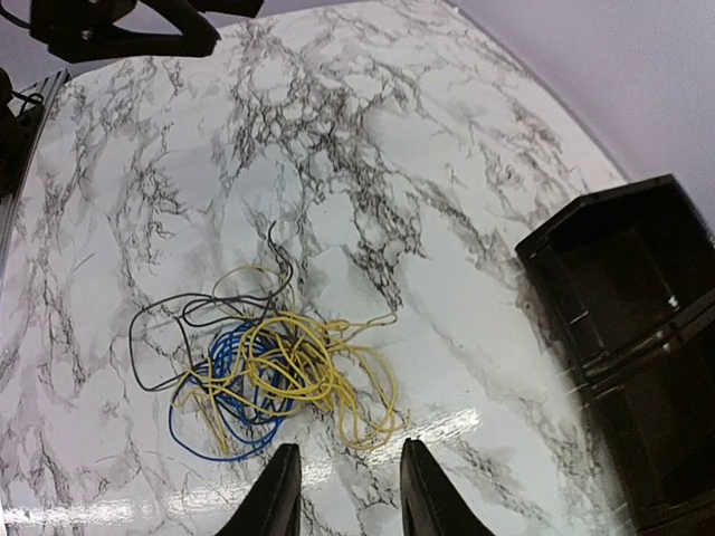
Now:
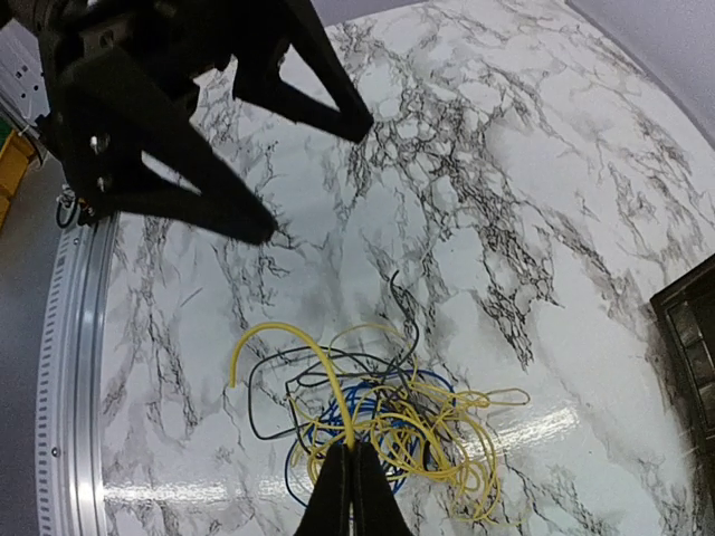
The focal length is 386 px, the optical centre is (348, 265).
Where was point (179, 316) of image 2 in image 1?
[72, 280]
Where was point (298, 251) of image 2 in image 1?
[184, 216]
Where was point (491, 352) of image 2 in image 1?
[361, 299]
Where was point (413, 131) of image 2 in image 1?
[298, 113]
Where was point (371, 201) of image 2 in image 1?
[253, 172]
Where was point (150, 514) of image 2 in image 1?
[41, 480]
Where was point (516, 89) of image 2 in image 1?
[398, 80]
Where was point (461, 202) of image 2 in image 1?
[336, 172]
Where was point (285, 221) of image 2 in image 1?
[174, 190]
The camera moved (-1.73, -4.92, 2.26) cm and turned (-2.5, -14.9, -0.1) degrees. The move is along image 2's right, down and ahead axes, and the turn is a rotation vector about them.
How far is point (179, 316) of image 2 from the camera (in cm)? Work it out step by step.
Match in image 1: (72, 280)
Lens distortion: too large to triangulate
Depth ≈ 33.6 cm
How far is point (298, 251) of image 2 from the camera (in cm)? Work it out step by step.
Match in image 1: (184, 216)
Lens distortion: too large to triangulate
Depth ≈ 33.8 cm
